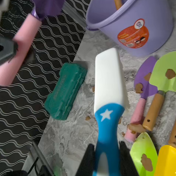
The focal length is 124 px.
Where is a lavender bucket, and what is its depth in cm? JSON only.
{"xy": [136, 19], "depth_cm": 26.9}
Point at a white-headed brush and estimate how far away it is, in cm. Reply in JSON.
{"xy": [108, 86], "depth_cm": 13.0}
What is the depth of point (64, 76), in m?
0.600
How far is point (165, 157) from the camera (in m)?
0.235
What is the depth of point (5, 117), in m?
0.585
